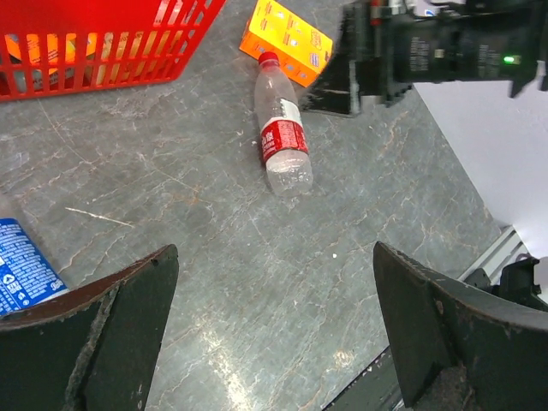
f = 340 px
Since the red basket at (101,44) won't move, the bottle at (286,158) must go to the left in the image to meet it.
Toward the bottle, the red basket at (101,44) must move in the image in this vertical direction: down.
